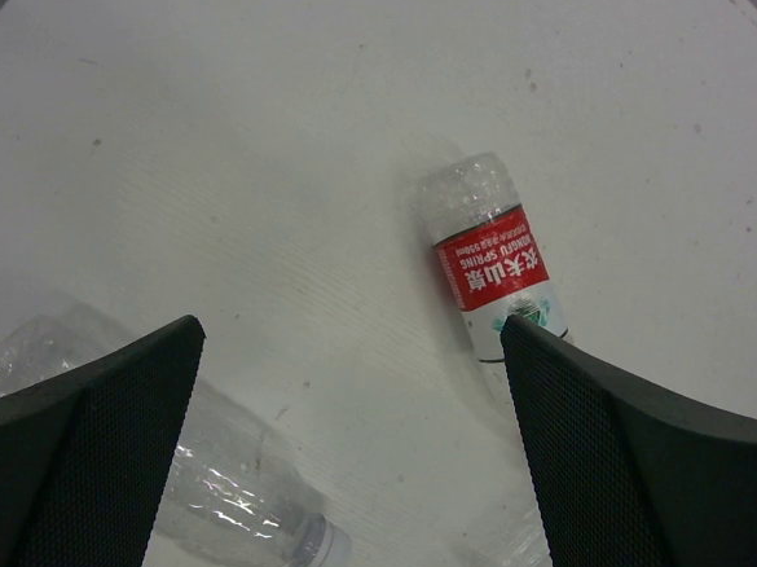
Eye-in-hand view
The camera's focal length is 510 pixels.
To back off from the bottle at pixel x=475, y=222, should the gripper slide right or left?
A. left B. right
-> A
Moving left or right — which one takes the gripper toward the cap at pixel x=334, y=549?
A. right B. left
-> B
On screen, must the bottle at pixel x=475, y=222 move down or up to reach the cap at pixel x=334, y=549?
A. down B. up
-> A
